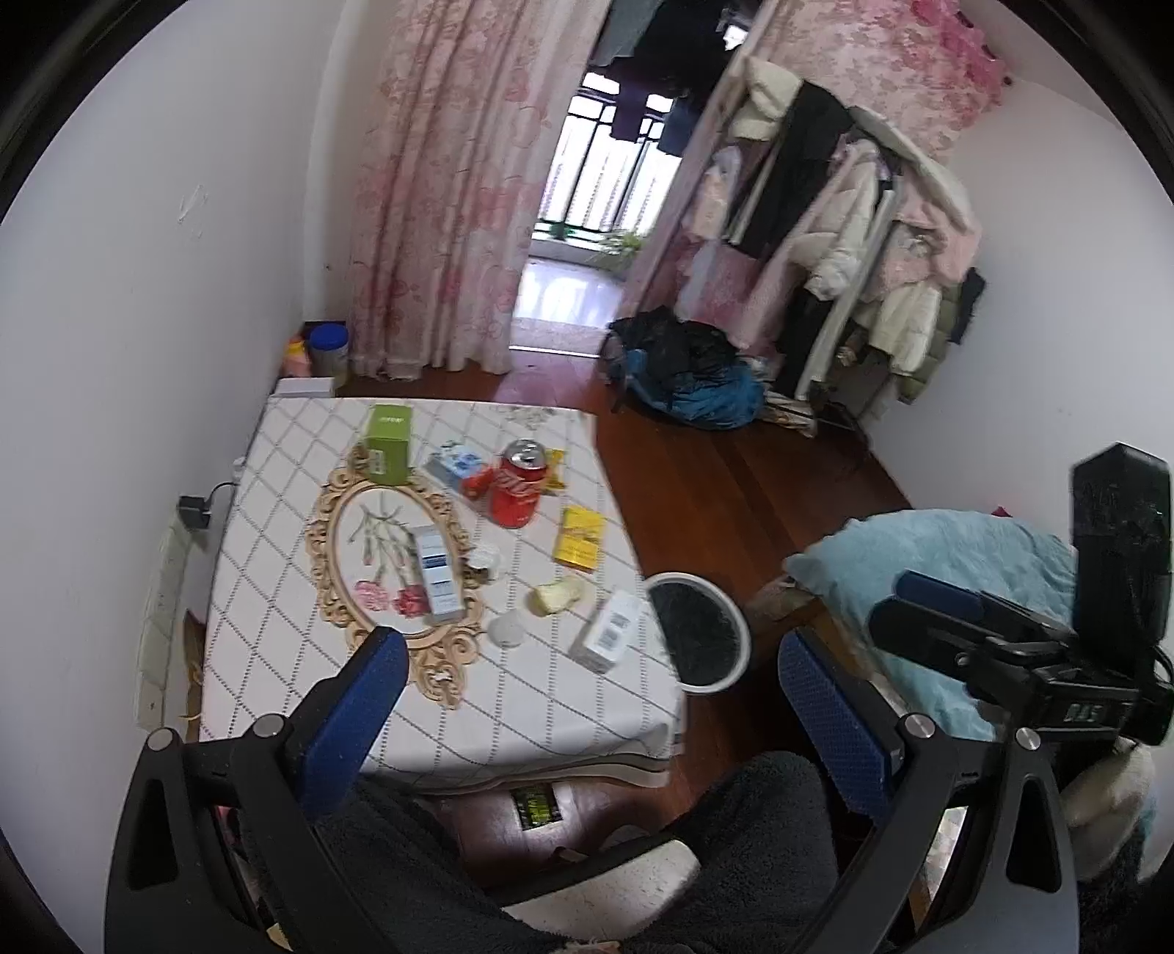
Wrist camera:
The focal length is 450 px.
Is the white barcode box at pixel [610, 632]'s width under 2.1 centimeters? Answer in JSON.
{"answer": false}

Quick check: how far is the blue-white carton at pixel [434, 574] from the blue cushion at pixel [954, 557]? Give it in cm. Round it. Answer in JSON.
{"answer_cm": 96}

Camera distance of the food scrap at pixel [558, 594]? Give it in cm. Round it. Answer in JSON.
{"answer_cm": 54}

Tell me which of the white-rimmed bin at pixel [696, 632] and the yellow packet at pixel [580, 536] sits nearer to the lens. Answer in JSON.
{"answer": "yellow packet"}

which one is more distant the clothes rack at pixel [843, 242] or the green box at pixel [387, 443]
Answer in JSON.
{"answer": "clothes rack"}

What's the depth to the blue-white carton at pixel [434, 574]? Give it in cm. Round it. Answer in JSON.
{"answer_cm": 48}

